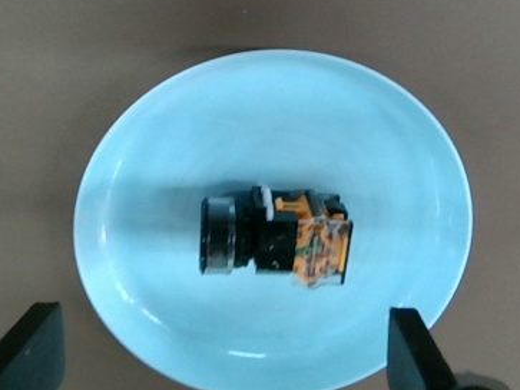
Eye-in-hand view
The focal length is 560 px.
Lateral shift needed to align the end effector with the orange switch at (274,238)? 15 millimeters to the right
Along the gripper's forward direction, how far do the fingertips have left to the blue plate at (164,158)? 97 millimeters
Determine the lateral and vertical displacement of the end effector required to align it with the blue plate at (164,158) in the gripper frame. 36 millimeters to the left, 30 millimeters up
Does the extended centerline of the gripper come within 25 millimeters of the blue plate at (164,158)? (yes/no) no
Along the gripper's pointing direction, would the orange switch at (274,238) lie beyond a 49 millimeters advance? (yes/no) yes
